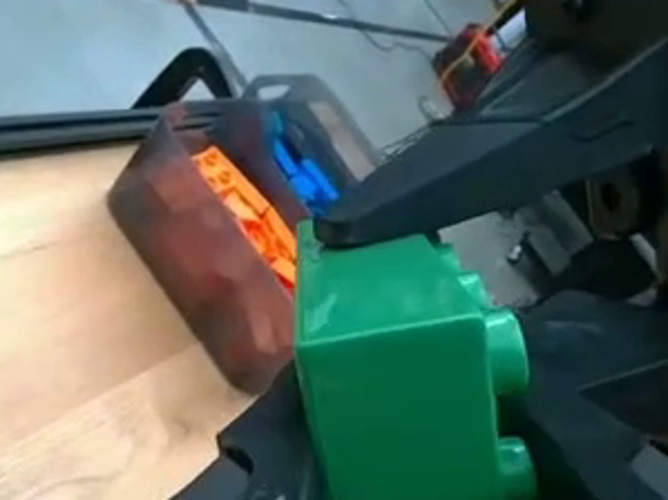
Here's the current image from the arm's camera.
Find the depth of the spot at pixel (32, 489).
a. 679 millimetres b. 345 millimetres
b.
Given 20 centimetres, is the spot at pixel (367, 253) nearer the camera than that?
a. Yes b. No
a.
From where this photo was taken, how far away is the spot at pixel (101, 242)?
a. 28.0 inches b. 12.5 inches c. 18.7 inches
c.
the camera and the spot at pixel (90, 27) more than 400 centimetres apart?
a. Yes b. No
b.
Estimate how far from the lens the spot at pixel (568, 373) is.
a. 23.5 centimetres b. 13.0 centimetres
b.
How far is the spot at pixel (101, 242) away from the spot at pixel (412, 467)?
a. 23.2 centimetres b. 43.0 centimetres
b.
